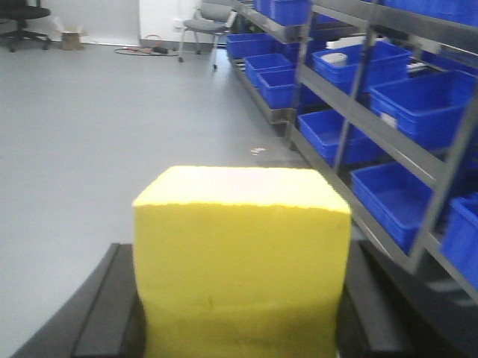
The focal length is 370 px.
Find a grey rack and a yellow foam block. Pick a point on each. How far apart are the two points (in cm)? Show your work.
Grey rack: pixel (353, 97), depth ≈ 174.1 cm
Yellow foam block: pixel (243, 262), depth ≈ 8.2 cm
Difference across the image ≈ 65.1 cm
Depth difference = 174.1 − 8.2 = 165.9 cm
Distance = √(difference across the image² + depth difference²) = √(65.1² + 165.9²) = 178.2 cm
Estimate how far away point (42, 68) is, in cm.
354.5
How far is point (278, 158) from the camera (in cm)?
229.8
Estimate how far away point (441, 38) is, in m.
1.214
